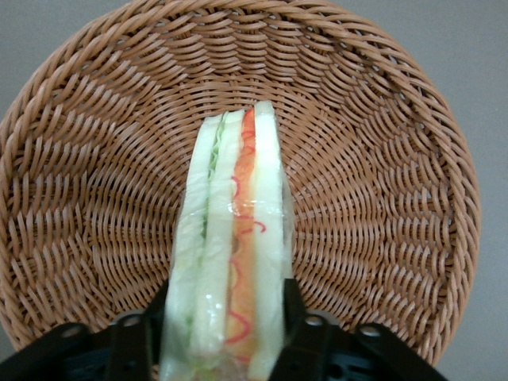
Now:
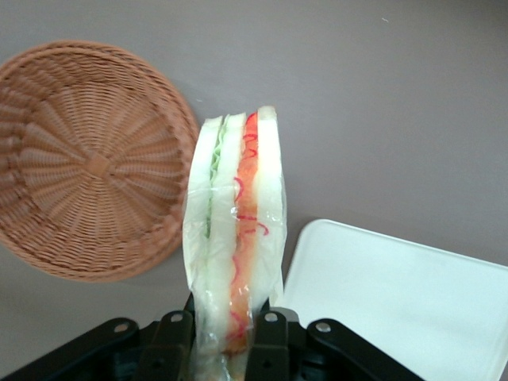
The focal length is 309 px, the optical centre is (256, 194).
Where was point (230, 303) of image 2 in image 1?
moved
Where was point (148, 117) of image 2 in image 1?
[349, 168]
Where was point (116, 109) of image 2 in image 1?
[296, 139]
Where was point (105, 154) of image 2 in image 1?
hidden
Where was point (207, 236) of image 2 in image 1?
moved
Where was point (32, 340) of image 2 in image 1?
out of view
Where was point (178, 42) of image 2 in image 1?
[431, 48]
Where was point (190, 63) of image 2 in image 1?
[439, 89]
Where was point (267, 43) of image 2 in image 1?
out of view
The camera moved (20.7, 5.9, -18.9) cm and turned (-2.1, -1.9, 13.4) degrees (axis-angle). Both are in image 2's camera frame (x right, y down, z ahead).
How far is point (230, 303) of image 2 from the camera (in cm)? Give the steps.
In image 1: it moved, so can't triangulate
Estimated depth: about 12.5 cm
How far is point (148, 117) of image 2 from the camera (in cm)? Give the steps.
In image 1: (349, 168)
Lens distortion: small
Without the rotation = (349, 168) rotated by (2.1, 1.9, -13.4) degrees = (351, 134)
Parallax in x = 351 - 148 = 203 px
Pixels from centre = 351 - 256 = 95 px
Depth = (focal length * move right - pixels from centre * move ahead) / parallax = (309 * 20.7 - 95 * (-18.9)) / 203 = (6396.3 - (-1795.5)) / 203 = 8191.8 / 203 = 40.4 cm
